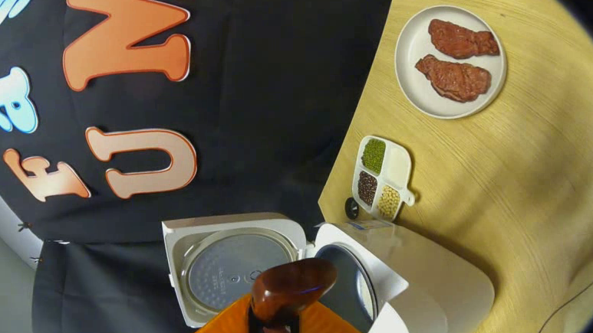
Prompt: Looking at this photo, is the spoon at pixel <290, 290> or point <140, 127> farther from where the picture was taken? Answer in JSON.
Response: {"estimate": "point <140, 127>"}

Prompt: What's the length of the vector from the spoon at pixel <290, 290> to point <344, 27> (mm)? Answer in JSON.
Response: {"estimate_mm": 586}

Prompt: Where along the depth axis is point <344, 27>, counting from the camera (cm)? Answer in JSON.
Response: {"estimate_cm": 47.4}

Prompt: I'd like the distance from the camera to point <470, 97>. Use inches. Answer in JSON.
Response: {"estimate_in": 10.6}

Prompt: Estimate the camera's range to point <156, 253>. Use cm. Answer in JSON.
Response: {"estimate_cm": 95.5}

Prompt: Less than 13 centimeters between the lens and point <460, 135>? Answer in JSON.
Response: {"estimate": false}

